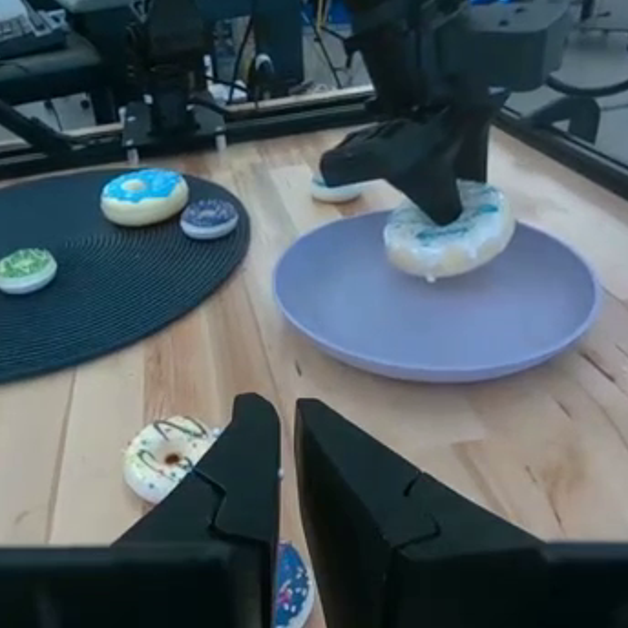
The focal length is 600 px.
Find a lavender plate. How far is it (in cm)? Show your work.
Pixel: (468, 329)
Edge pixels: (275, 285), (595, 314)
Size in the image = √((595 - 275)² + (314 - 285)²) = 321 px
Real size ≈ 18.3 cm
Depth = focal length × real size / size in the image = 600 × 18.3 / 321 = 34.2 cm
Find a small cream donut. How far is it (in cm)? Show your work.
Pixel: (435, 251)
Edge pixels: (387, 255), (510, 208)
Size in the image = √((510 - 387)² + (255 - 208)²) = 132 px
Real size ≈ 8.4 cm
Depth = focal length × real size / size in the image = 600 × 8.4 / 132 = 38.2 cm
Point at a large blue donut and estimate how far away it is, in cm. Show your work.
Pixel: (163, 179)
Edge pixels: (104, 191), (181, 180)
Size in the image = √((181 - 104)² + (191 - 180)²) = 78 px
Real size ≈ 7.4 cm
Depth = focal length × real size / size in the image = 600 × 7.4 / 78 = 56.9 cm
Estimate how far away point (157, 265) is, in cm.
47.9
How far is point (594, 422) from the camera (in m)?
0.293
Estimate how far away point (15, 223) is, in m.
0.590
